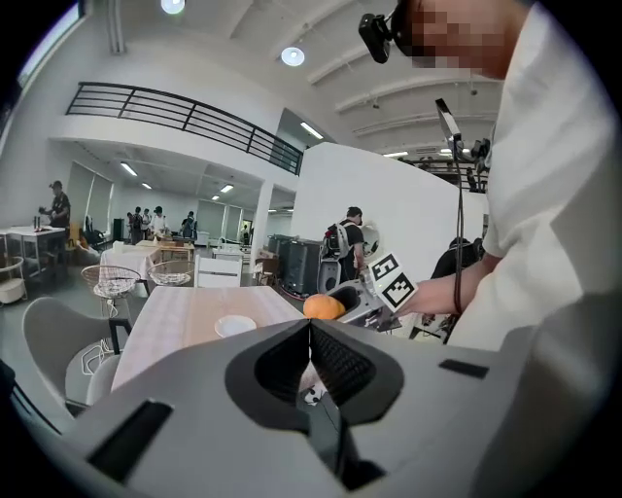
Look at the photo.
Input: What distance separates the spot at pixel x=209, y=316 from the camera, in metres? Just the number.
Output: 0.50
Input: In three-dimensional space, how far apart are the white plate @ x=234, y=326 and the spot at pixel x=184, y=197, in metres? Just the number.
Output: 7.26
Input: Tell me which of the white plate @ x=234, y=326 and the spot at pixel x=187, y=200 sits nearer to the lens.
Output: white plate @ x=234, y=326
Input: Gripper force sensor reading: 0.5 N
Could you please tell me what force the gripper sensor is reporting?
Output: The gripper force sensor is reporting 0.5 N.
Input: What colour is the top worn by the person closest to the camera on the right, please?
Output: White
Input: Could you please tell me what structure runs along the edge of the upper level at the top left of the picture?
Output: A metal railing
Input: How far is the spot at pixel x=176, y=218 from where the picture was taken, in metres? Just the number.
Output: 4.87
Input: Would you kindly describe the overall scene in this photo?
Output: This is a large indoor workspace with high white ceilings, an upper level and several people in the background. In the foreground, a gripper faces a table, while a person in a white top stands on the right by a second gripper with black-and-white markers. An orange, round fruit-like item is near that second gripper.
